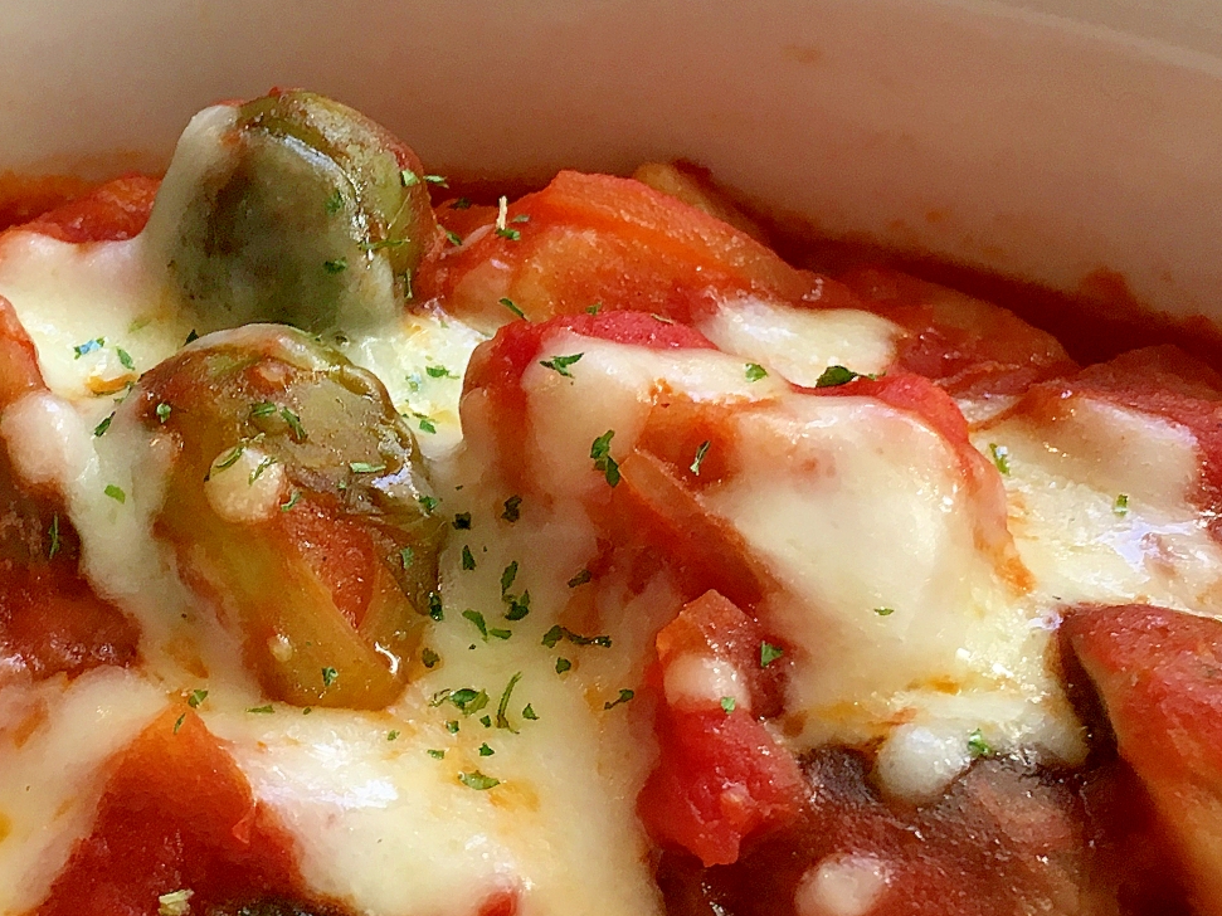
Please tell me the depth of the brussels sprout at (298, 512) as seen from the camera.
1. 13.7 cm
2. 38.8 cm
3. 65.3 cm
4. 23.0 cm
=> 4
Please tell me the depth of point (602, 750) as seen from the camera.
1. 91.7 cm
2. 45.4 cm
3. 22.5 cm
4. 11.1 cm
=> 3
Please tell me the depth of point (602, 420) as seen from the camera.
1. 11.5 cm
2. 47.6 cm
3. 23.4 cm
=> 3
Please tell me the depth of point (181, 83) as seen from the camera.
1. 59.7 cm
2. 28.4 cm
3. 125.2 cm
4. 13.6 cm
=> 2
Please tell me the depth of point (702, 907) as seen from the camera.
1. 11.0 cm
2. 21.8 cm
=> 2
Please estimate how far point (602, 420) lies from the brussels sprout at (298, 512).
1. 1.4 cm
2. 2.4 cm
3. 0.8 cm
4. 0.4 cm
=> 2
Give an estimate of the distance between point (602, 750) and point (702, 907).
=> 1.4 cm
